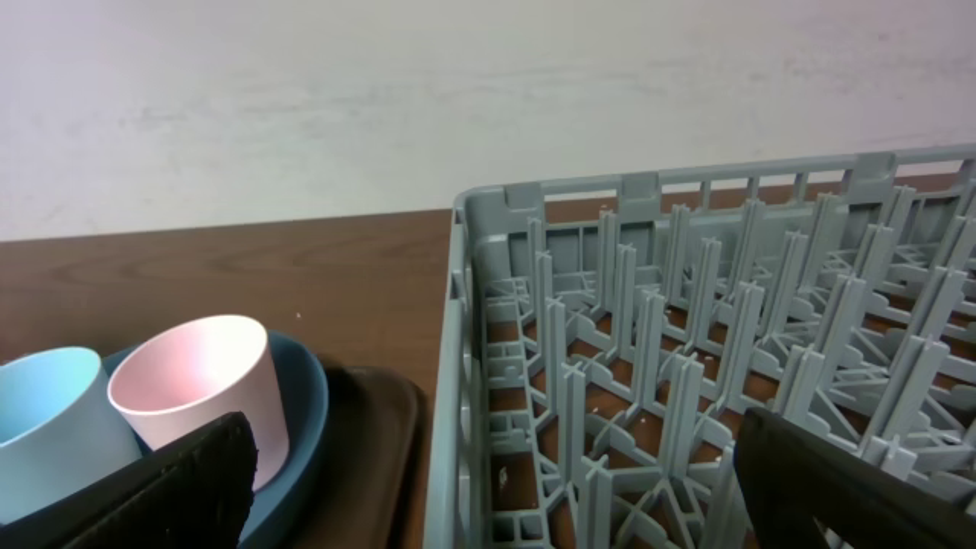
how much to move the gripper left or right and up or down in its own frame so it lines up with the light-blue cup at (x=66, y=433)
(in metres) Move 0.196 metres to the left and 0.093 metres down.
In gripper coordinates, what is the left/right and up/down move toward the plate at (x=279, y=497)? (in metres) To line the gripper up with the plate at (x=279, y=497) in its own frame, it should move 0.095 metres to the left and 0.119 metres down.
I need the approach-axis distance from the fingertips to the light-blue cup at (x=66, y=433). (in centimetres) That'd be 10.4 centimetres.
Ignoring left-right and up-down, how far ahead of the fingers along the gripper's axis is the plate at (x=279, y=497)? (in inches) Around 3.6 inches to go.
